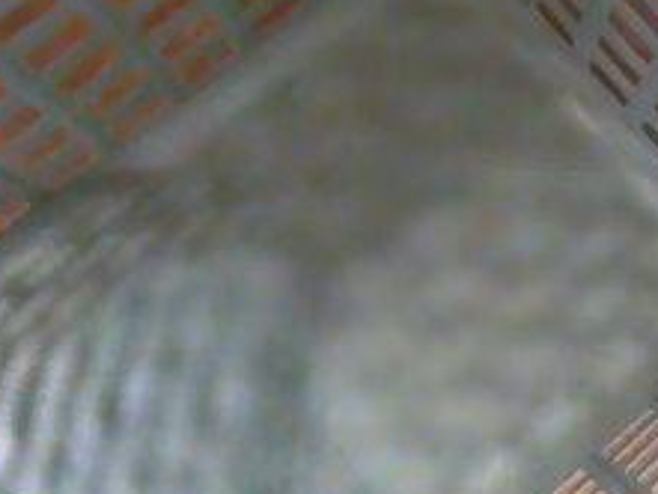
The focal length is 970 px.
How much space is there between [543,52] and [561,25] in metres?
0.021

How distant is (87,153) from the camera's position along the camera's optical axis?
1.424ft

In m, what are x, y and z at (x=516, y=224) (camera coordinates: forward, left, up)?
(0.419, -0.083, 0.010)

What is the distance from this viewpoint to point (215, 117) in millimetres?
451

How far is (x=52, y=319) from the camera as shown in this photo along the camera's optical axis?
45.1 cm

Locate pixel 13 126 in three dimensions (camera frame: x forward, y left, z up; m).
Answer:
(0.391, 0.114, 0.046)

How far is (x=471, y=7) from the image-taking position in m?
0.434

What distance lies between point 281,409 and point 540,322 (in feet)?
0.381

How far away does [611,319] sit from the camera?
405 mm

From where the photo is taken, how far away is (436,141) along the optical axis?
43.1cm

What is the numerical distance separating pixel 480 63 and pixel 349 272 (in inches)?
4.34

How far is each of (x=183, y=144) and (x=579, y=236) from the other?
18.1 cm

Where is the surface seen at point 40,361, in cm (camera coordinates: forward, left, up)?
(44.9, 11.9, -4.9)

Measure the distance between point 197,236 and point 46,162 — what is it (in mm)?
68

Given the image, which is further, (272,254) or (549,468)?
(272,254)

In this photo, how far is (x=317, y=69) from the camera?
44.7 centimetres

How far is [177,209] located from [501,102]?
0.495 ft

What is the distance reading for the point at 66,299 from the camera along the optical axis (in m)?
0.451

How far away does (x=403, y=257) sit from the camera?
1.399ft
